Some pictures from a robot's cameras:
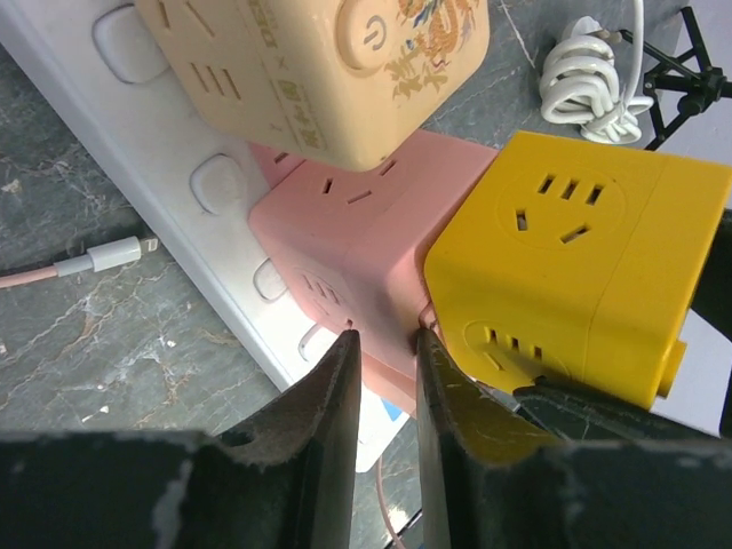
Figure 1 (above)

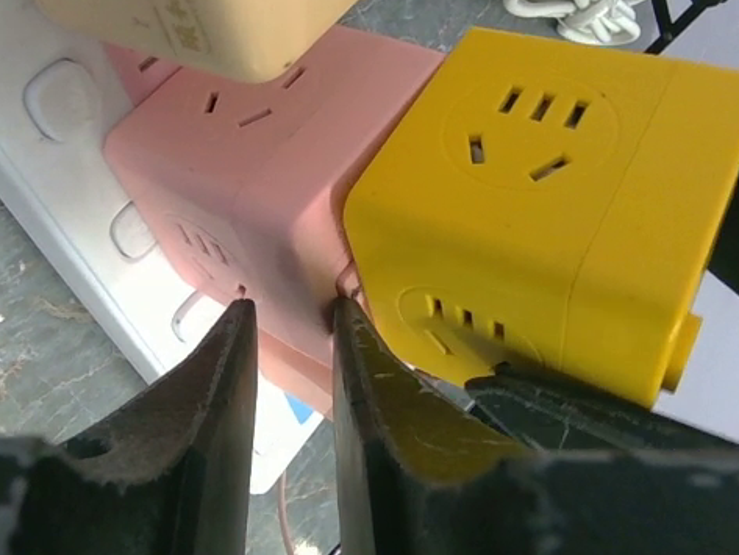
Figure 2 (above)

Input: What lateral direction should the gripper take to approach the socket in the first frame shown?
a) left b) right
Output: b
